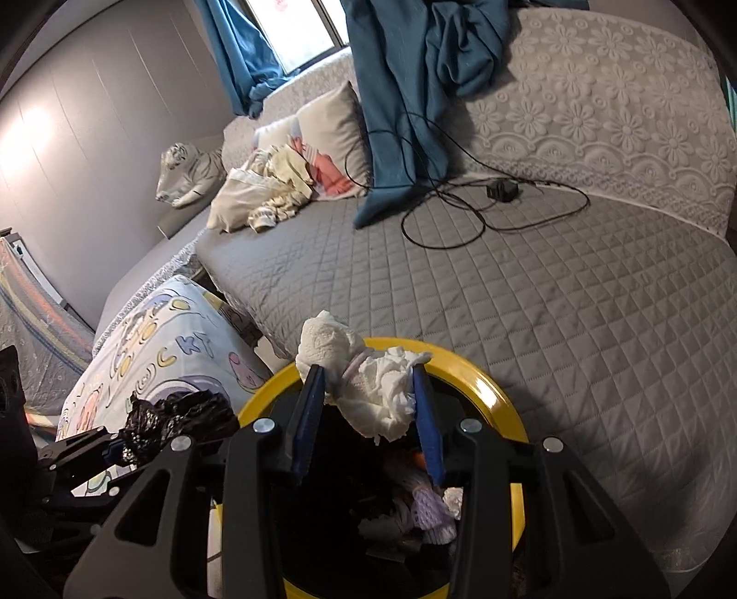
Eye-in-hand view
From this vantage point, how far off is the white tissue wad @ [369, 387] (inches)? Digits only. 4.6
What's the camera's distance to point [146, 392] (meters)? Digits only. 0.309
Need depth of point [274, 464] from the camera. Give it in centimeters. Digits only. 6.3
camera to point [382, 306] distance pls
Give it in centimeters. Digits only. 44.6
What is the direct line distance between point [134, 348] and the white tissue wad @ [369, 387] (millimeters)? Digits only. 566
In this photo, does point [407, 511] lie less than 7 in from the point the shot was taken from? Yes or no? No.
